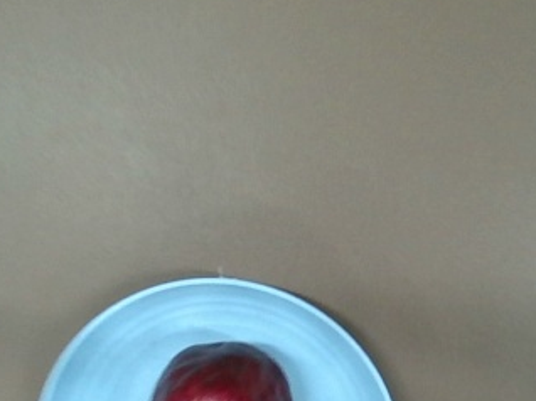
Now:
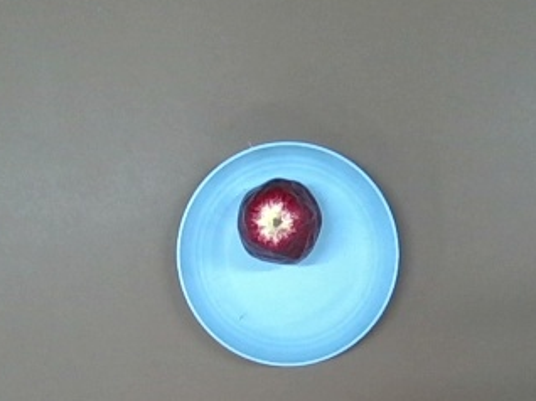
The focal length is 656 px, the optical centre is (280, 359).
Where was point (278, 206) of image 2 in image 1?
out of view
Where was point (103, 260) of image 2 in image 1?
out of view
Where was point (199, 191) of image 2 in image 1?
[116, 309]
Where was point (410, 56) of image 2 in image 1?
[520, 220]
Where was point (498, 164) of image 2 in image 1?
out of view
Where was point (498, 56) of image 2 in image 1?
out of view
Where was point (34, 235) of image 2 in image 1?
out of view
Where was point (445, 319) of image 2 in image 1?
out of view
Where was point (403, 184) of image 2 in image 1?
out of view
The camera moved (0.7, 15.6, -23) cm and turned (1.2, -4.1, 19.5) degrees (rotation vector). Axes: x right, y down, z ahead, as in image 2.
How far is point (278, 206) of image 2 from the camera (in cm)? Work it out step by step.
Same point in image 1: out of view, so can't triangulate
Depth by eye ≈ 51.7 cm
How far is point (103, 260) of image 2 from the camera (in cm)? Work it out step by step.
Same point in image 1: out of view, so can't triangulate
Depth by eye ≈ 61.8 cm
